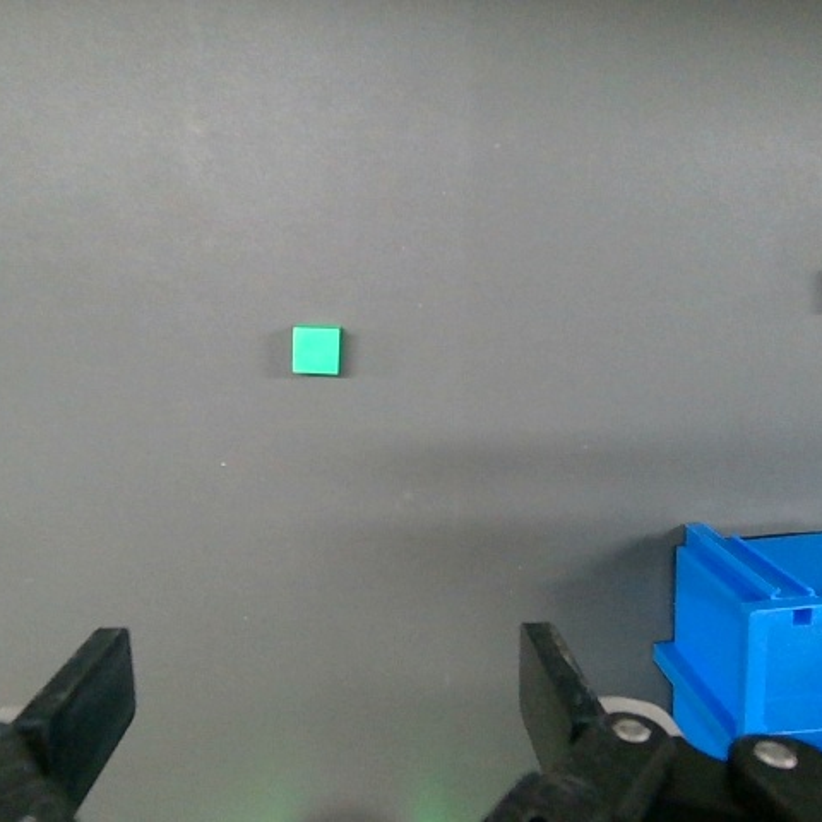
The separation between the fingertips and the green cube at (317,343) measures 38 centimetres.
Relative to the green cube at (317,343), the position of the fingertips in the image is lower.
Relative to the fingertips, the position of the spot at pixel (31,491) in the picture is higher.
